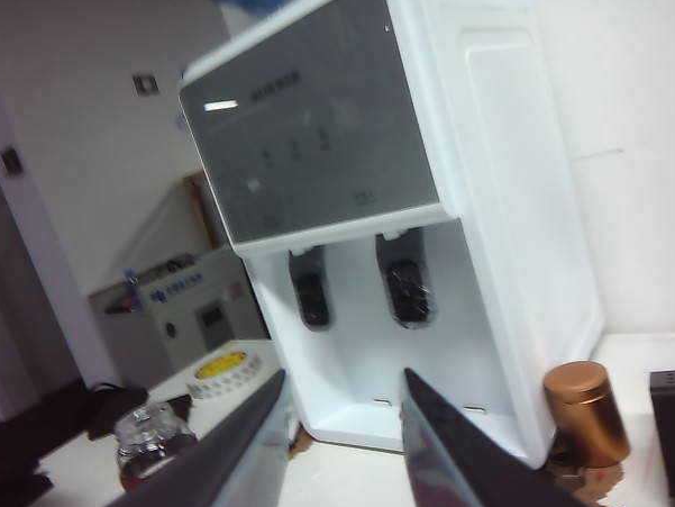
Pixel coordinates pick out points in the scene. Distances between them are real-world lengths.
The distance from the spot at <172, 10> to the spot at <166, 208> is 3.5 feet.
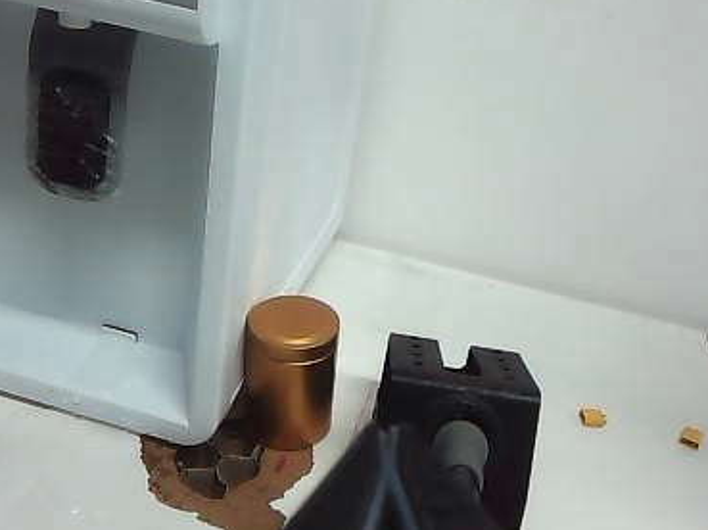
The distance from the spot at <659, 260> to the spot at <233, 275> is 1.1 feet.
